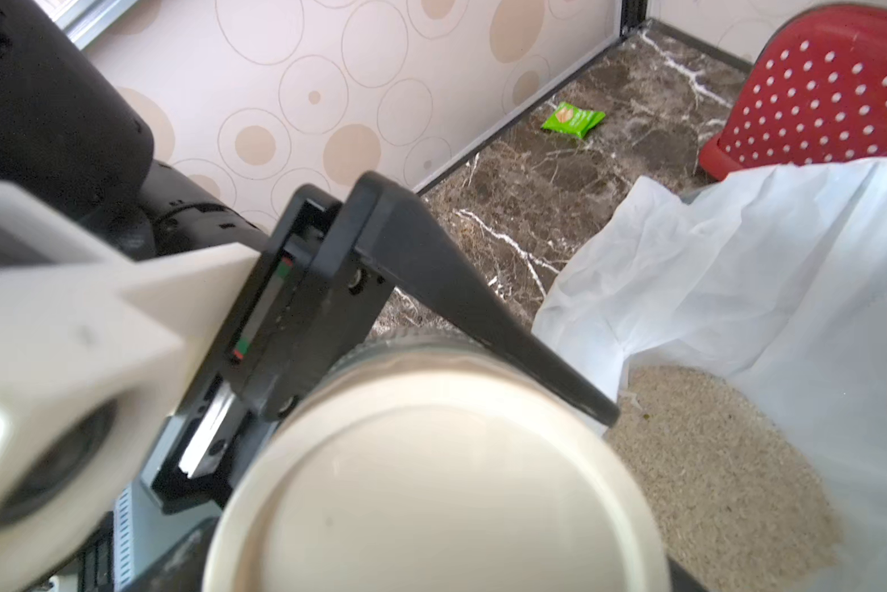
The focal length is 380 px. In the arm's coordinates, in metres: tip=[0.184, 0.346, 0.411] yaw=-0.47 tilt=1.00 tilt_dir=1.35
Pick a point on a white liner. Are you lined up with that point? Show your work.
White liner: pixel (812, 303)
Where the gripper would land, going straight down: (413, 536)
Error right in the image: about 0.203 m
Error up in the image: about 0.126 m
Image right, in the arm's axes = (cos(yaw), sin(yaw)) = (cos(-0.47), sin(-0.47)) = (0.892, -0.453)
Image up, in the arm's axes = (-sin(yaw), cos(yaw)) = (0.453, 0.892)
Move = error right * image right + error up * image up = 0.203 * (0.892, -0.453) + 0.126 * (0.453, 0.892) = (0.238, 0.020) m
Goal = tip + move = (0.184, 0.346) + (0.238, 0.020) = (0.422, 0.366) m
Distance to move = sqrt(0.238^2 + 0.020^2) = 0.239 m
Lined up (within 0.02 m)? 0.239 >= 0.02, so no
